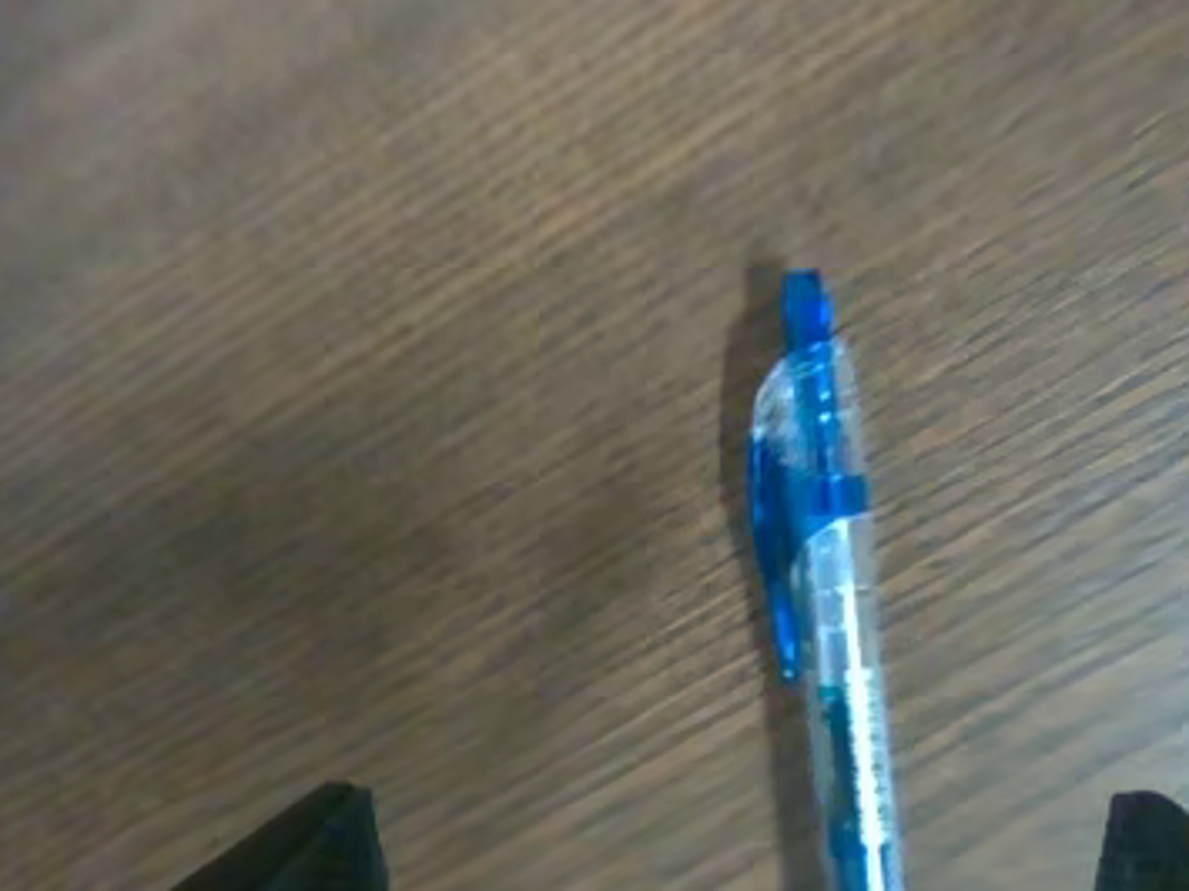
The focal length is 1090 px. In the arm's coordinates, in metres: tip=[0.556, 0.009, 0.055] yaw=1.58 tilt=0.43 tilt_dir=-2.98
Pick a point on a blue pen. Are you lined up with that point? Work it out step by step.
Blue pen: at (808, 507)
Where the gripper would land: (774, 682)
Offset right in the image ≈ 0.004 m
Offset up in the image ≈ 0.026 m
Image right, in the arm's axes = (cos(yaw), sin(yaw)) = (cos(1.58), sin(1.58)) = (-0.009, 1.000)
Image up, in the arm's axes = (-sin(yaw), cos(yaw)) = (-1.000, -0.009)
Move = offset right * image right + offset up * image up = 0.004 * (-0.009, 1.000) + 0.026 * (-1.000, -0.009) = (-0.026, 0.004) m
Target = tip + move = (0.556, 0.009) + (-0.026, 0.004) = (0.530, 0.013) m
Length of the move = sqrt((-0.026)^2 + 0.004^2) = 0.026 m
Lined up (within 0.02 m)? 0.026 >= 0.02, so no
